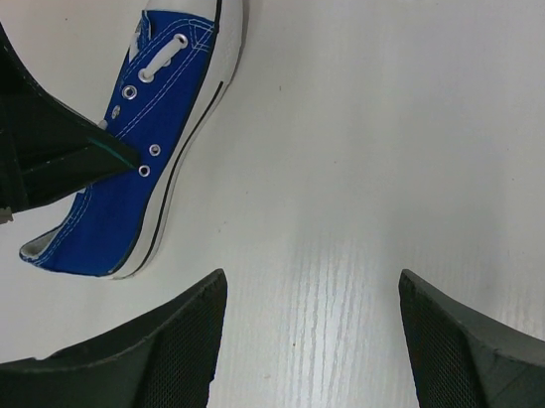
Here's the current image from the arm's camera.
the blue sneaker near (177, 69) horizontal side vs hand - left
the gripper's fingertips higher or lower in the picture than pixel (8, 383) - higher
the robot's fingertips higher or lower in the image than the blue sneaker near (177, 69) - lower
